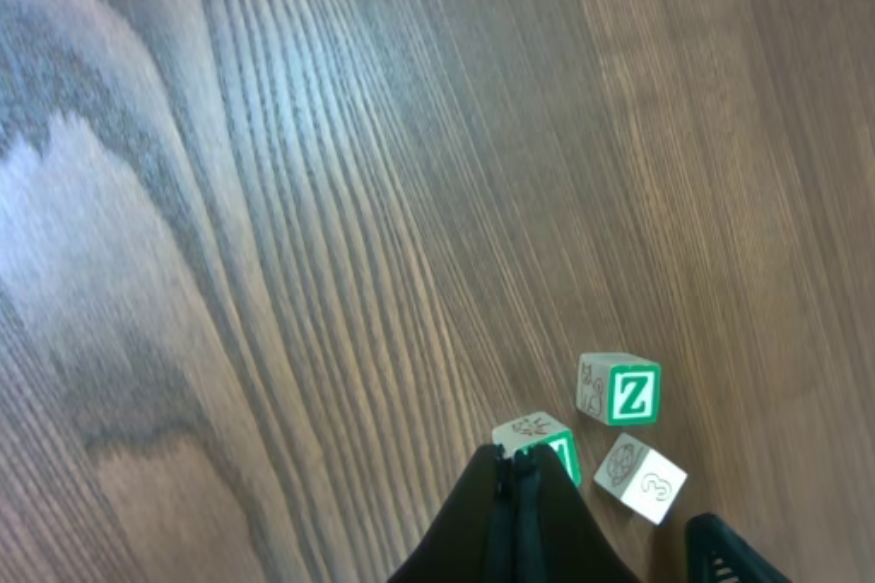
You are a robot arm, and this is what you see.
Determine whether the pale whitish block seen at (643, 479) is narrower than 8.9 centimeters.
Yes.
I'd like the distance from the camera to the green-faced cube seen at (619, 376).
0.267 meters.
